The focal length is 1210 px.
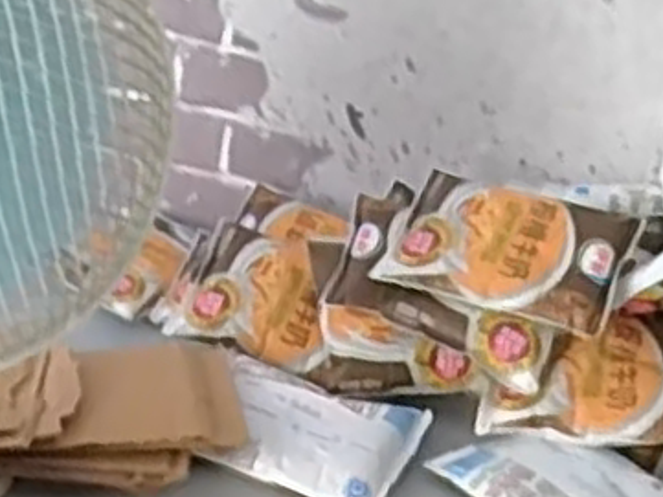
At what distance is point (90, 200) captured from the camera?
457 millimetres

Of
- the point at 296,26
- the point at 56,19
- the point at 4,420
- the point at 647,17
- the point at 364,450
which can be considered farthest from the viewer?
the point at 296,26

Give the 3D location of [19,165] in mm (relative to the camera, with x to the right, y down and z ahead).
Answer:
(-113, -30, 430)

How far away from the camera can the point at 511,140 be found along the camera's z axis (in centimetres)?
79.3

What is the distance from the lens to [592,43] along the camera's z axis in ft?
2.49

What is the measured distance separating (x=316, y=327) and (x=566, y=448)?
0.534 feet

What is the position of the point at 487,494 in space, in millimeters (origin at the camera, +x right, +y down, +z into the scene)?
(80, 128, 649)

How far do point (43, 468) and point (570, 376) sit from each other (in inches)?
11.39

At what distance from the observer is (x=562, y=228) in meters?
0.71

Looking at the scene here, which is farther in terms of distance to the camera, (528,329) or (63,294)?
(528,329)

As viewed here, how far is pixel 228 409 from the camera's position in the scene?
2.155 feet

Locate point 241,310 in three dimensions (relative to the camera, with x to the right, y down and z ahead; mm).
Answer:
(-55, 38, 737)

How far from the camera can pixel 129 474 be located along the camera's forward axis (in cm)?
60.0

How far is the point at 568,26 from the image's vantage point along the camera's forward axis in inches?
29.94

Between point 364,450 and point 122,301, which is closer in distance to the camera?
point 364,450

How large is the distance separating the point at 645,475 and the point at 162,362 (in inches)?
10.36

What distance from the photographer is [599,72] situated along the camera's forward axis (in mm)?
762

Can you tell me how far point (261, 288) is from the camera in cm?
74.7

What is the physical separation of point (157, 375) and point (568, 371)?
0.23m

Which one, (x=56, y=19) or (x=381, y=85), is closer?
(x=56, y=19)

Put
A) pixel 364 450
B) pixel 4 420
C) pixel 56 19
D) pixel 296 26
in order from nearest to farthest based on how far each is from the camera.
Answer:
pixel 56 19, pixel 4 420, pixel 364 450, pixel 296 26

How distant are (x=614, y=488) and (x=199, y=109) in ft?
1.29

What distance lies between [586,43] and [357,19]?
0.482ft
